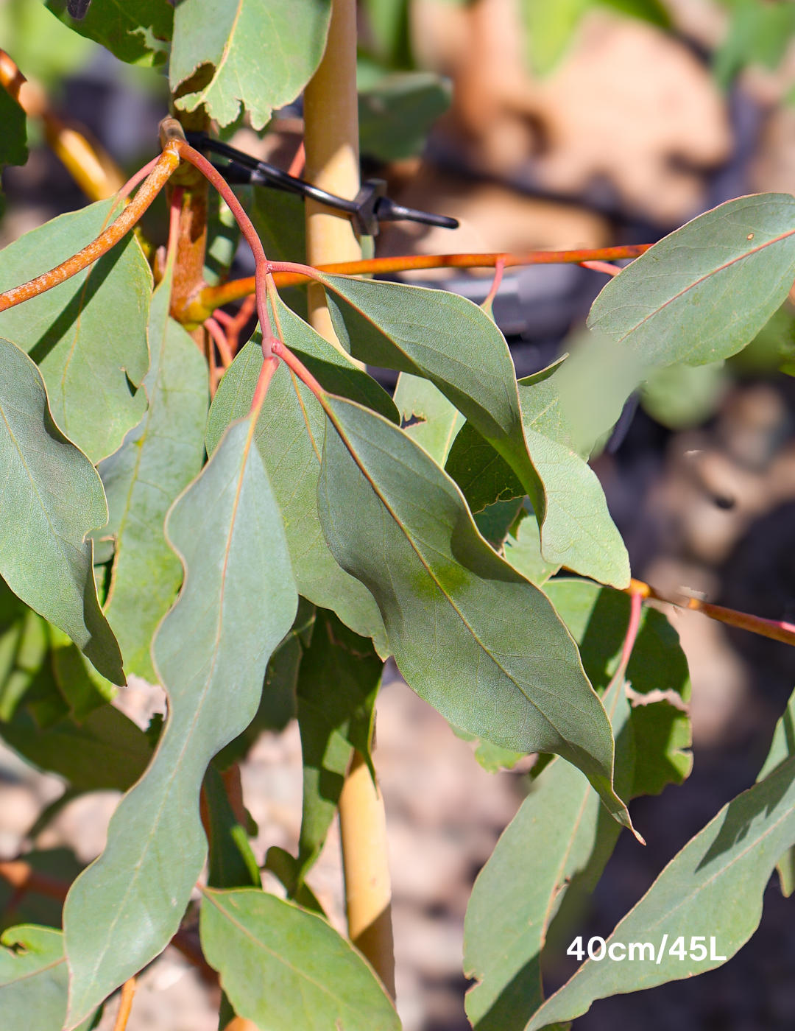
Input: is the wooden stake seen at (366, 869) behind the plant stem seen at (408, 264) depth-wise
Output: Yep
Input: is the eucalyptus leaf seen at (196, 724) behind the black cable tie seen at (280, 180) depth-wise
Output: Nope
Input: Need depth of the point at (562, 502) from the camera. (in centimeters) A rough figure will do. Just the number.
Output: 28
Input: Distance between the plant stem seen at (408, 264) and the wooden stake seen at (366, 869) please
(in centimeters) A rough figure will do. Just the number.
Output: 17
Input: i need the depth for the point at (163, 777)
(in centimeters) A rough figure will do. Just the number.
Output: 25
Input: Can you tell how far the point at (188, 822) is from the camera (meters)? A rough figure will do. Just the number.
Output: 0.25
